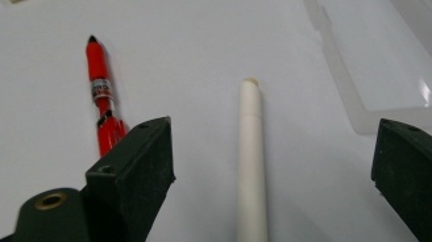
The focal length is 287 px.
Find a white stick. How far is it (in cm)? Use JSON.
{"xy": [253, 173], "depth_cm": 13.4}
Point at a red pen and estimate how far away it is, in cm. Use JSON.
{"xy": [100, 96], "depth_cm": 16.8}
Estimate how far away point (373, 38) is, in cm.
20.0
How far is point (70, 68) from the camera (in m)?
0.199
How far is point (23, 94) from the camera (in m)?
0.187
